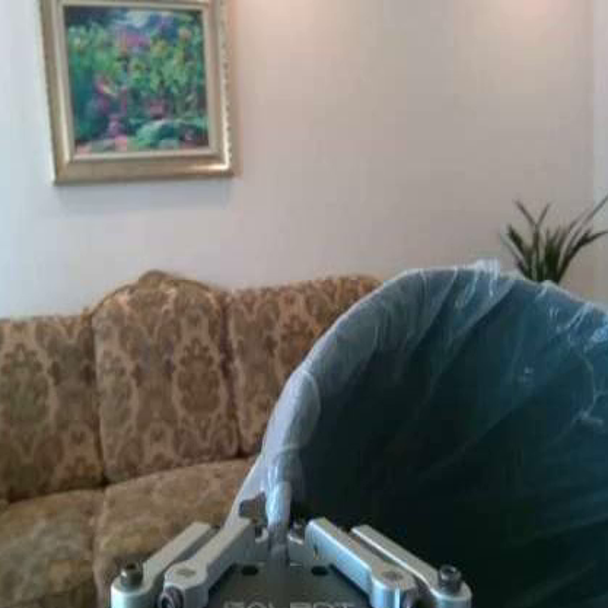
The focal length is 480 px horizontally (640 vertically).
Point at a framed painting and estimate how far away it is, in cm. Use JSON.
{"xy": [137, 88], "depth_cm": 212.5}
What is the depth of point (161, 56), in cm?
213.7
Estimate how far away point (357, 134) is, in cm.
242.2
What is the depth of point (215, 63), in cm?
219.5
